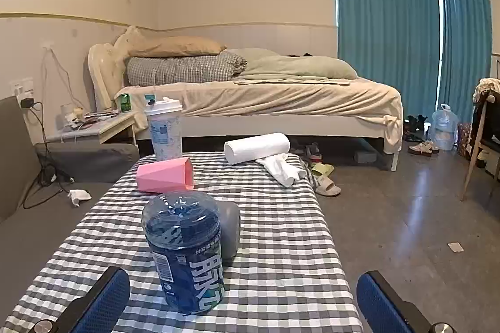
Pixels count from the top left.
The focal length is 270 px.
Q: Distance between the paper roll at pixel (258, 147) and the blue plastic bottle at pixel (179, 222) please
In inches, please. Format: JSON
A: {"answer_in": 16.1}
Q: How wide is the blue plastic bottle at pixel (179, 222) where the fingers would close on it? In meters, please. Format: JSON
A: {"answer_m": 0.059}
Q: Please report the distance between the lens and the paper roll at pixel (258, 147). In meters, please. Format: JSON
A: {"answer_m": 0.595}
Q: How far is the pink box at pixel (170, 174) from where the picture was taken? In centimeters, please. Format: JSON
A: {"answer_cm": 45.4}
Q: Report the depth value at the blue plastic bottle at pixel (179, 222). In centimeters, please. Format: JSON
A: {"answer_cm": 21.4}
